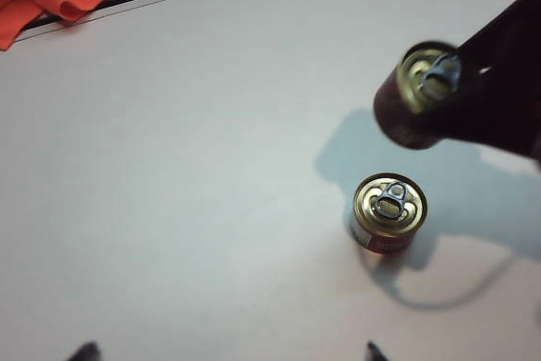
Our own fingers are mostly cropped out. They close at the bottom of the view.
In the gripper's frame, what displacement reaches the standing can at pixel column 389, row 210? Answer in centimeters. Right: 8.8 centimeters / down: 7.9 centimeters / forward: 18.8 centimeters.
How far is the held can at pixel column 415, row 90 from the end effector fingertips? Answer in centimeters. Approximately 19.4 centimeters.
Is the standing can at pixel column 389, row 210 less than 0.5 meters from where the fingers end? Yes.
